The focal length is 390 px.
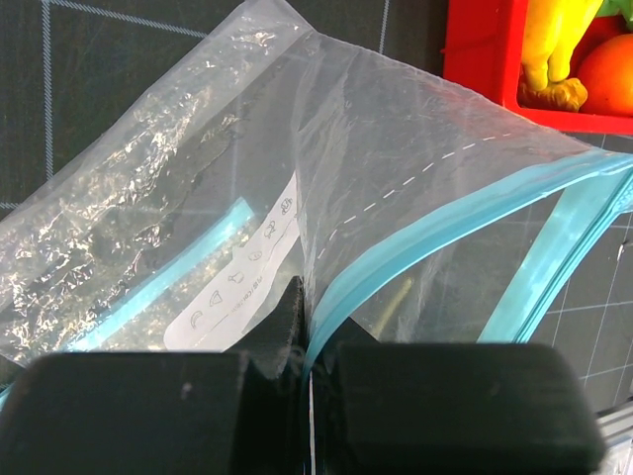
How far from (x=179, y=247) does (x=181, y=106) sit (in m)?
0.09

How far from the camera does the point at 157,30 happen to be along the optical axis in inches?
8.74

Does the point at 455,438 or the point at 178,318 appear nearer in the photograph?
the point at 455,438

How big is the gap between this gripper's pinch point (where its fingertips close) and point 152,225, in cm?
13.9

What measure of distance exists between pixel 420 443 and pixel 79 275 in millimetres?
249

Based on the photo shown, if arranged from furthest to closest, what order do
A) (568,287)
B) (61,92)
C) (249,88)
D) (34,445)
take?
(568,287) > (249,88) > (61,92) > (34,445)

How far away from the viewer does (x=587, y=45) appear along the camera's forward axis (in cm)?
37.8

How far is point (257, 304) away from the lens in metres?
0.29

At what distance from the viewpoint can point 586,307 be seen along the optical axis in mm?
504

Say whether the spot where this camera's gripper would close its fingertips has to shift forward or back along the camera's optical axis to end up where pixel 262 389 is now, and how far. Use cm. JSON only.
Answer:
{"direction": "back", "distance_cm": 10.5}

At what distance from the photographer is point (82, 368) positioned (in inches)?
1.31

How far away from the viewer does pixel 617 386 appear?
59.6 cm

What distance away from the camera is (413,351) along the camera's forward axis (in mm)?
34

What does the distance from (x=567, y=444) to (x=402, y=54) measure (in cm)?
31.3

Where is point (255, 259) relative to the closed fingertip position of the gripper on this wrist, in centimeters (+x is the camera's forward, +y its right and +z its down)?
(13.1, -4.1, -0.4)

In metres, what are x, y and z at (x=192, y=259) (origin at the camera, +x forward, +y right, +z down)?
(0.259, -0.083, 0.013)

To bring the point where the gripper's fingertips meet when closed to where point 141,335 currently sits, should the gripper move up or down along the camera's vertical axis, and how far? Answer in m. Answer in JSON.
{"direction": "down", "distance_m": 0.045}

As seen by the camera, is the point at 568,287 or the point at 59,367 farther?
the point at 568,287

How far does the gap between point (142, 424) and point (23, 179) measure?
23.6cm

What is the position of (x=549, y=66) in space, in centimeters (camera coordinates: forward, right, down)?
(30.5, 18.4, -13.7)

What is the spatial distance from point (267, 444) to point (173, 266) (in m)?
0.22

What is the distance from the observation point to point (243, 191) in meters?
0.26

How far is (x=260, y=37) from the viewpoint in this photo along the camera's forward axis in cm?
24.8

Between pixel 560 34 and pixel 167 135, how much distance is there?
287 mm

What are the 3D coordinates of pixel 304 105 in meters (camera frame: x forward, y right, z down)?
(0.261, -0.009, -0.090)

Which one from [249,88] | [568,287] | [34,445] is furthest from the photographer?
[568,287]

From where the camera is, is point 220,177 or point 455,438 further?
point 220,177
